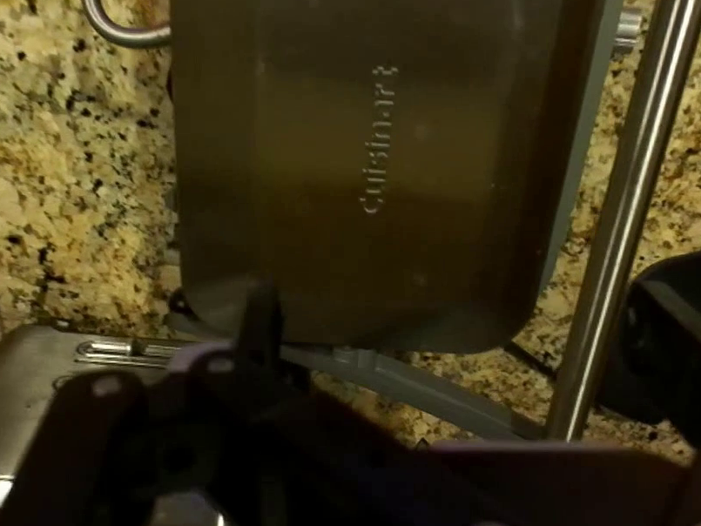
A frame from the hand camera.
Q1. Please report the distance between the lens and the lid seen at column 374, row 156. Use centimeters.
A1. approx. 33.2 cm

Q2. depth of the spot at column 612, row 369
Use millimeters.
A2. approx. 549 mm

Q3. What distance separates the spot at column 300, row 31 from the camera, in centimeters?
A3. approx. 30.6 cm

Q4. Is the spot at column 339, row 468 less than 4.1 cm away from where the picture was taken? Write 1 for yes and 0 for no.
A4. 0

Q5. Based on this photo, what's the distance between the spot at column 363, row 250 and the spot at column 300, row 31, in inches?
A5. approx. 4.8 in

